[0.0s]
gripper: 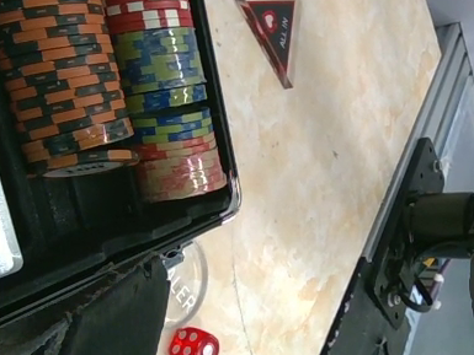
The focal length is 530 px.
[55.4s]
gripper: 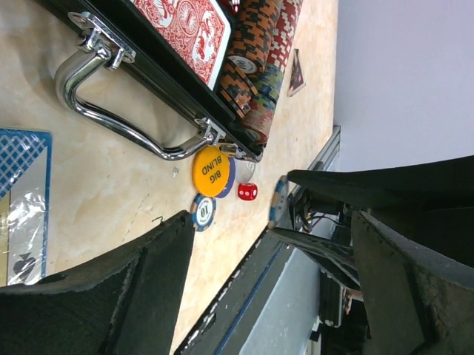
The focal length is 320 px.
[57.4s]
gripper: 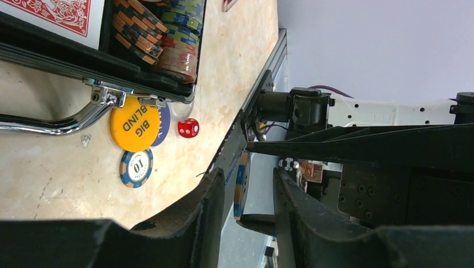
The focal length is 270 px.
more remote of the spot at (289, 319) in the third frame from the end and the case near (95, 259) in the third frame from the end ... spot at (289, 319) in the third frame from the end
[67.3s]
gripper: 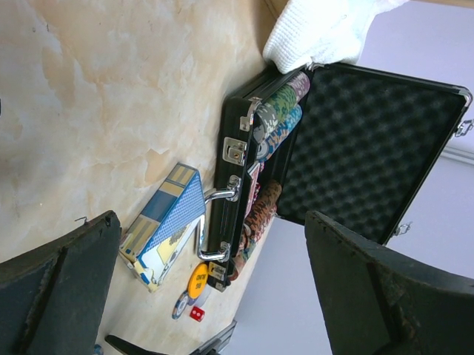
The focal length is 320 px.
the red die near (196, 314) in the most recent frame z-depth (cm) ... 47.8
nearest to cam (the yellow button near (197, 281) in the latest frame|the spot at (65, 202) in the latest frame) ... spot at (65, 202) in the latest frame
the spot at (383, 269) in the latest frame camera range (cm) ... 8.6
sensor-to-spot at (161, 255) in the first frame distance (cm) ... 22.6
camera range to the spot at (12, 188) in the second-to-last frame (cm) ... 15.0
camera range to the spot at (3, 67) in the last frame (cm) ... 11.4
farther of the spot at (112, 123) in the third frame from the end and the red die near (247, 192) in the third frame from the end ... red die near (247, 192) in the third frame from the end
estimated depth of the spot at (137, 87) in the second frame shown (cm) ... 21.9
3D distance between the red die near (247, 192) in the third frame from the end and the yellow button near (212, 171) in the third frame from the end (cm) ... 7.8
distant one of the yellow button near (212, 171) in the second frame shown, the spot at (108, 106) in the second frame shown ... yellow button near (212, 171) in the second frame shown
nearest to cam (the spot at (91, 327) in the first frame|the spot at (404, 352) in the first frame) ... spot at (91, 327) in the first frame
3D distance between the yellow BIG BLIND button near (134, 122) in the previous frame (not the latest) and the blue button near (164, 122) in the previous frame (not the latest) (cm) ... 4.7
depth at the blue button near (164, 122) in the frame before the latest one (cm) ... 27.0
